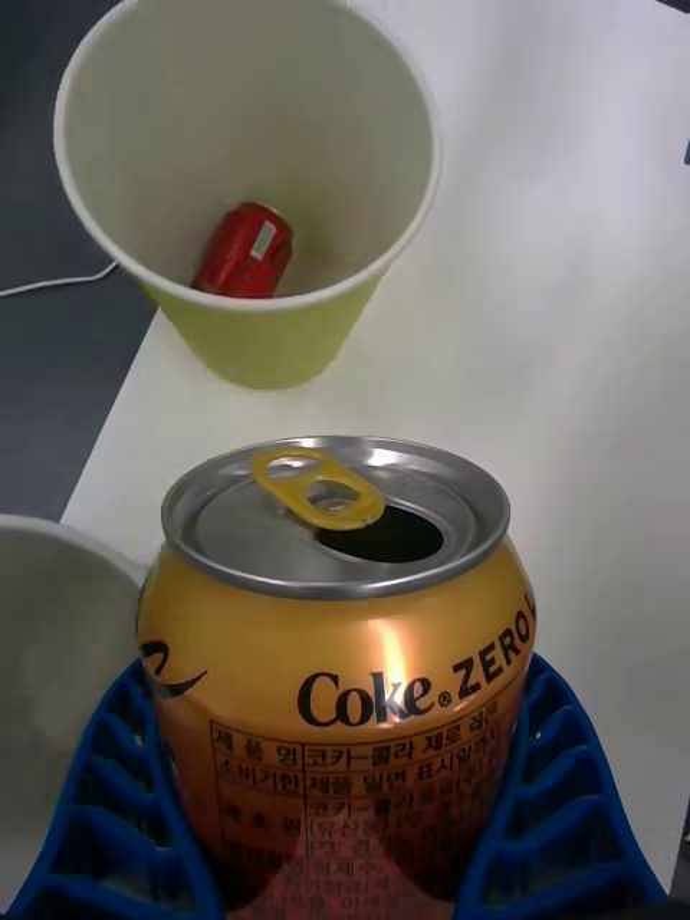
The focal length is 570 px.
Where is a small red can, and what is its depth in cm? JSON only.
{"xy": [240, 249], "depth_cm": 47.1}
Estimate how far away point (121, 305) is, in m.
1.287
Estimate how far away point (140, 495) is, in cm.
49.2
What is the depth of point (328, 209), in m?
0.475
